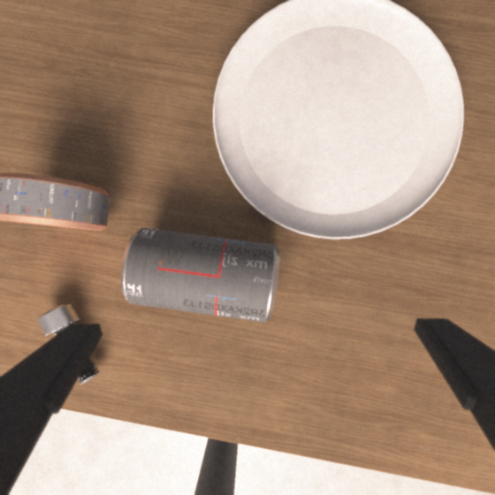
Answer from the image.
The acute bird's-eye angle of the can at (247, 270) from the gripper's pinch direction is 9°.
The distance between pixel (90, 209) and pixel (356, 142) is 10 inches.
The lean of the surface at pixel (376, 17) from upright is 65°.
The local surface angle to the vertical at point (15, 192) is 87°.
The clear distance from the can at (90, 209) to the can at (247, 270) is 1 inch.
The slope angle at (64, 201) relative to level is 40°.
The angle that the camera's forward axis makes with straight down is 1°.
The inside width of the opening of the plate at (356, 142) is 9 inches.
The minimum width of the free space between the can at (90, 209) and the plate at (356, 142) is 4 inches.
